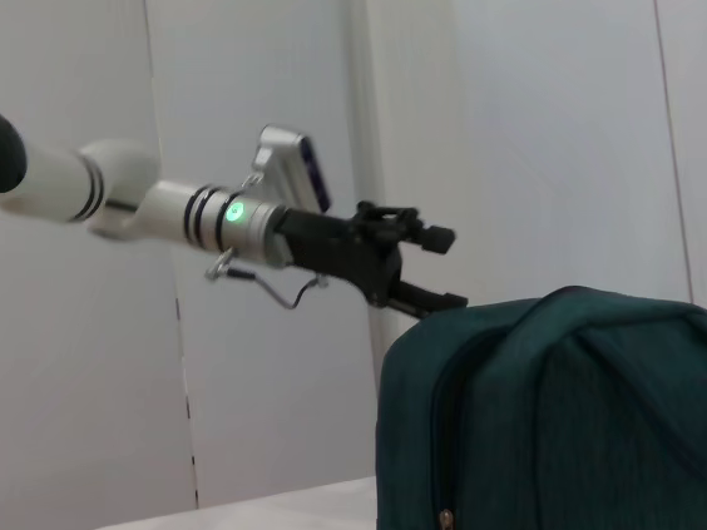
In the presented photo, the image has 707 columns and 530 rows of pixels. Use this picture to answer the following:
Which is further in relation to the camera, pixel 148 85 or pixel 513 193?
pixel 148 85

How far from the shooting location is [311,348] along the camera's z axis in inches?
55.93

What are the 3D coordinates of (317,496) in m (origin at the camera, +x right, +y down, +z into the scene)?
(-0.034, 0.221, 0.726)

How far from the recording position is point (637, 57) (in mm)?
742

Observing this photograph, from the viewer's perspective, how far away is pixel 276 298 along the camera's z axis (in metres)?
1.37

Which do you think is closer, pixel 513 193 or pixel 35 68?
pixel 513 193

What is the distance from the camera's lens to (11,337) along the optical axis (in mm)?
1340

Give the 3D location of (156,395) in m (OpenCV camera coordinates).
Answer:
(-0.357, 0.236, 1.381)

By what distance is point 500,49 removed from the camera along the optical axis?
0.95 m

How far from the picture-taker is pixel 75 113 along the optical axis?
1.37m

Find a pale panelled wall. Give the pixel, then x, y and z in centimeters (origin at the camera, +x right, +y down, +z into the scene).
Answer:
[547, 108], at (22.3, -18.1, 87.6)

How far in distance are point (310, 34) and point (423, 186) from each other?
43.3 cm

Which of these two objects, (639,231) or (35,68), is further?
(35,68)

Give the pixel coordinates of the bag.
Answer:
(572, 434)

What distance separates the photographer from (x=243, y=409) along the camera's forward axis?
1.40 metres

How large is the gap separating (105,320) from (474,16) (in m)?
0.83

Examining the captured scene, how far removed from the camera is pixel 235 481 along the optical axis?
1388mm

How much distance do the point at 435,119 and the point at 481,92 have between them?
13.0 centimetres

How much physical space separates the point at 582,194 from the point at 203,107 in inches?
31.58
